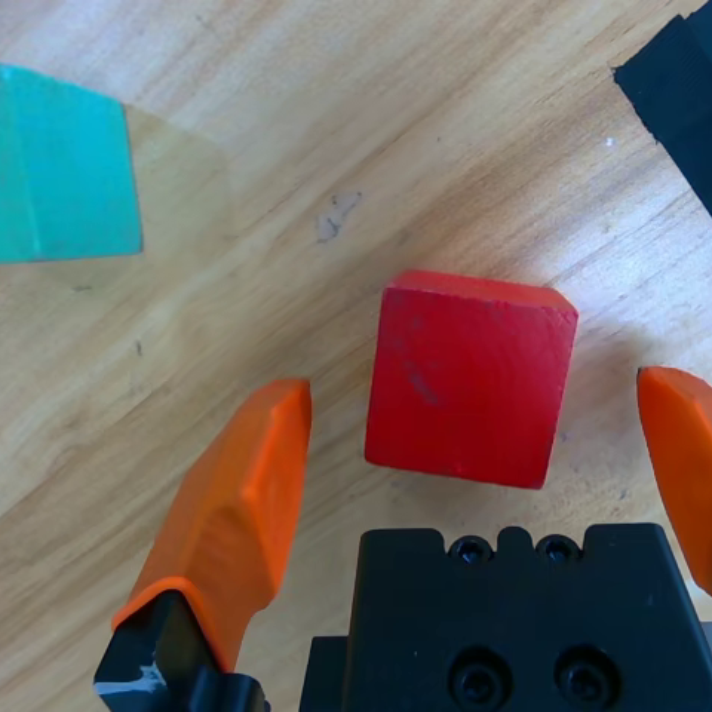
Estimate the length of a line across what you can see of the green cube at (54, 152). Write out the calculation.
Actual span: about 4.1 cm
Edges: (54, 79), (54, 260)
Span in pixels = 260 - 79 = 181 px
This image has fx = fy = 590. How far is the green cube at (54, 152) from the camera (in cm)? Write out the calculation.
Distance = focal length * actual span / span in pixels = 590 * 4.1 / 181 = 13.4 cm
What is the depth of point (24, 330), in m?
0.172
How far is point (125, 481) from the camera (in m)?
0.181
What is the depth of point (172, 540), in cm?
9.3
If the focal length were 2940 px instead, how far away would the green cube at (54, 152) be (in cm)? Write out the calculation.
Distance = focal length * actual span / span in pixels = 2940 * 4.1 / 181 = 66.6 cm
